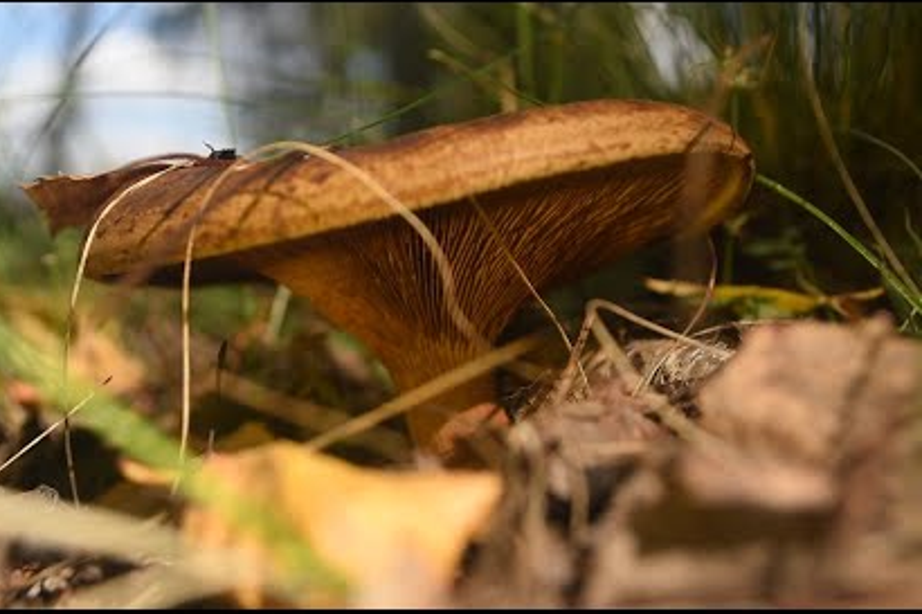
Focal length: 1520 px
* **depth reading for point (x=423, y=149):** 18.0 cm
* **sensor-to-mushroom distance:** 18.5 cm
* **the dry fallen leaf at (x=363, y=518) observed depth:** 14.6 cm
* **3D dist the mushroom at (x=459, y=201) to the dry fallen leaf at (x=363, y=518):** 5.2 cm
* **straight-line distance point (x=902, y=367) to point (x=916, y=410):** 0.5 cm
